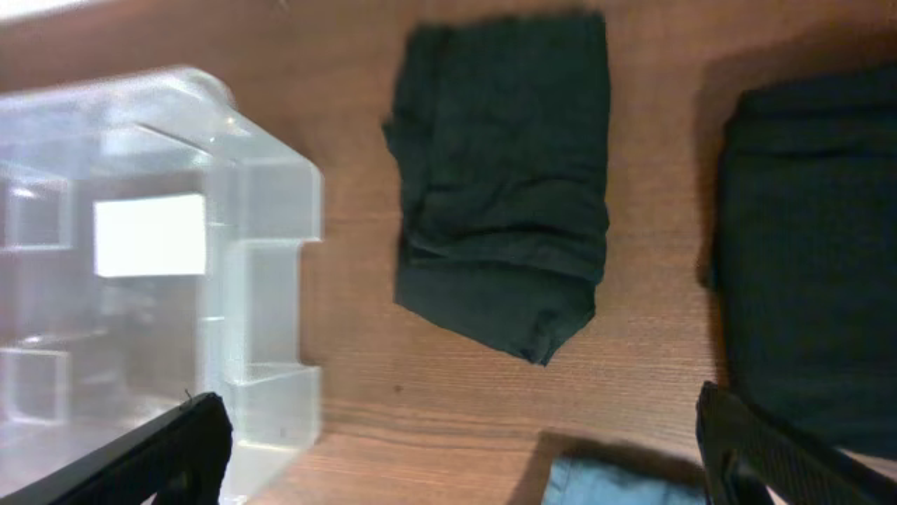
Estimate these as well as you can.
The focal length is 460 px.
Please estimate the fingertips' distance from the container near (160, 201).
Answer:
about 0.435m
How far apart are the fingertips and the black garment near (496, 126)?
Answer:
about 0.266m
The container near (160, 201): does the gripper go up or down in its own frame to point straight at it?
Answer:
down
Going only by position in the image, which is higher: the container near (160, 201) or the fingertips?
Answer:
the container near (160, 201)
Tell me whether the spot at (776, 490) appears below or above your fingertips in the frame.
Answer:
below
